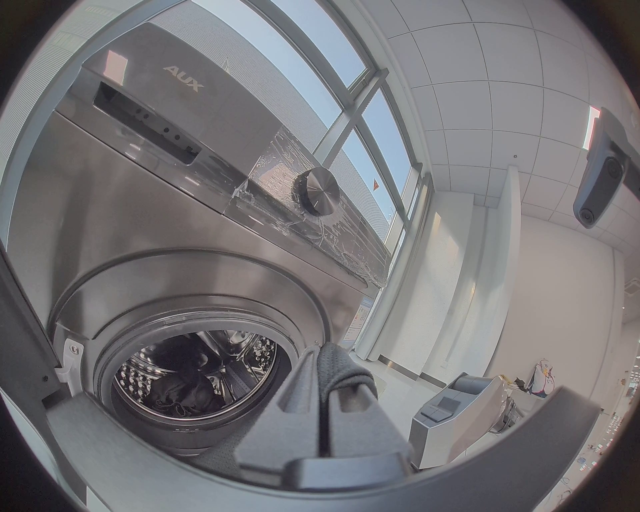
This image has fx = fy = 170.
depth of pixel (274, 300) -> 0.22 metres
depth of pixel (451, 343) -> 1.82 metres
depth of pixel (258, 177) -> 0.15 metres
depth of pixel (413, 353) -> 1.89 metres
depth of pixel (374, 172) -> 1.62 metres
